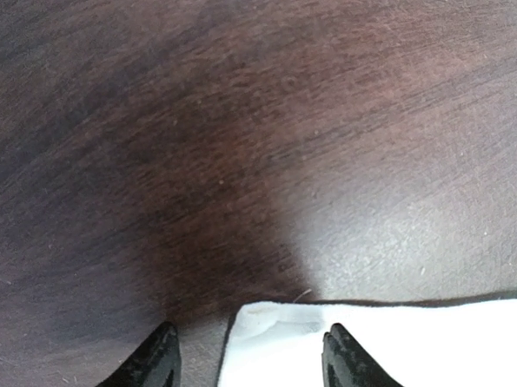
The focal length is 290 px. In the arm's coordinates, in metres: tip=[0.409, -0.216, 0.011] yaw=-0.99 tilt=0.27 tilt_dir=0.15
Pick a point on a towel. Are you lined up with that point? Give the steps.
Towel: at (455, 345)
Going straight down, the gripper lands at: (249, 333)
Offset right in the image ≈ 0.115 m
Offset up in the image ≈ -0.037 m
Image right, in the arm's axes = (cos(yaw), sin(yaw)) = (cos(-0.99), sin(-0.99)) = (0.549, -0.836)
Image up, in the arm's axes = (-sin(yaw), cos(yaw)) = (0.836, 0.549)
Move = offset right × image right + offset up × image up = 0.115 × (0.549, -0.836) + (-0.037) × (0.836, 0.549) = (0.032, -0.116) m
Target = tip + move = (0.409, -0.216) + (0.032, -0.116) = (0.441, -0.332) m
Distance to move = √(0.032² + (-0.116)²) = 0.120 m
Lined up (within 0.02 m)? 0.120 ≥ 0.02, so no
